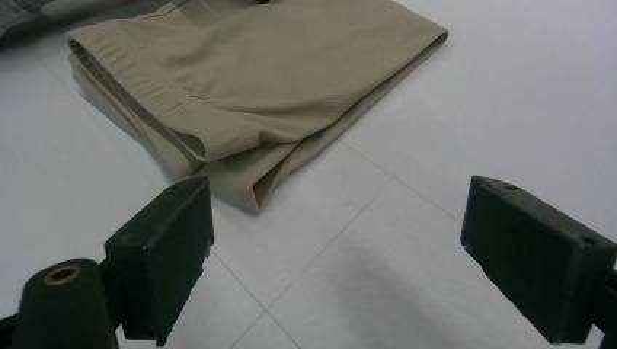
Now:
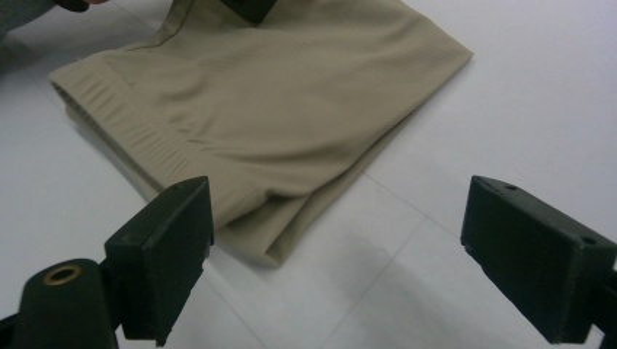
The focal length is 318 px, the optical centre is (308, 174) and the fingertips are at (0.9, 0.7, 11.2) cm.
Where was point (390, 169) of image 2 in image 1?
[366, 134]
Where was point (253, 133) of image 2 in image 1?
[250, 91]
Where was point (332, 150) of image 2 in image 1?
[319, 106]
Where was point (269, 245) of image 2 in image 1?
[258, 179]
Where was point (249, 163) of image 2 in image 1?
[246, 113]
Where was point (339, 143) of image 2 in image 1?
[326, 100]
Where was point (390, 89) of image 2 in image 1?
[372, 57]
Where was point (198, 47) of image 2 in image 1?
[204, 19]
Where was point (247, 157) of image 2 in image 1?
[244, 109]
